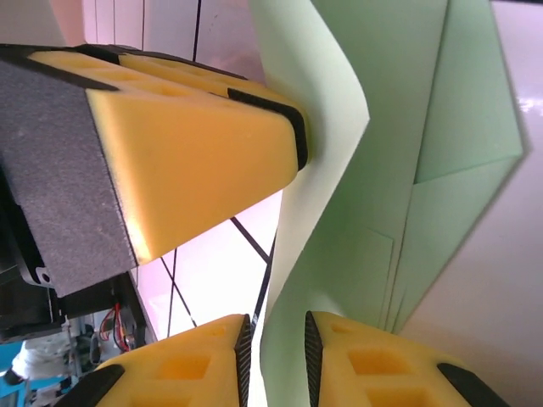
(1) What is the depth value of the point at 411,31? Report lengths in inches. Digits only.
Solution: 3.0
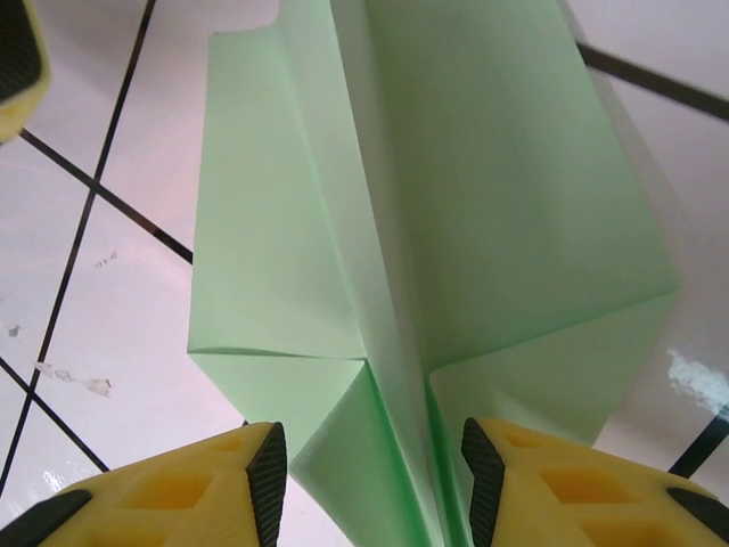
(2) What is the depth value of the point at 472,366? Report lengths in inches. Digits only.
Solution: 4.6
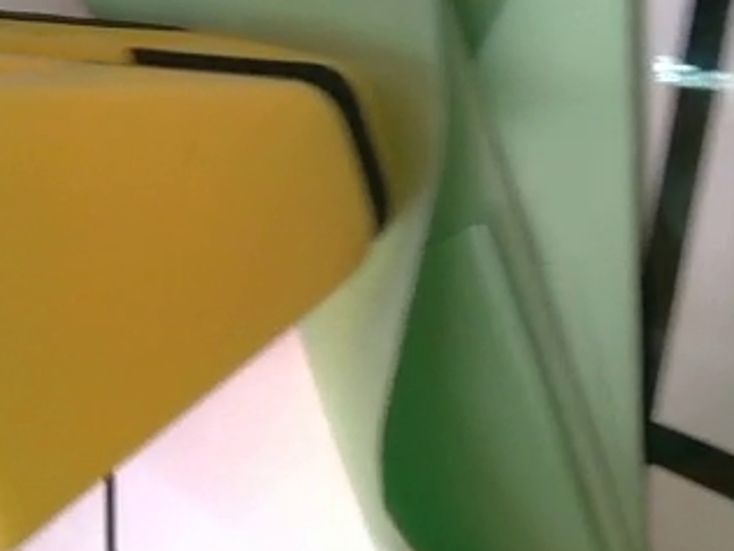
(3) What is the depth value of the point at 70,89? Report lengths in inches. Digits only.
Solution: 2.4
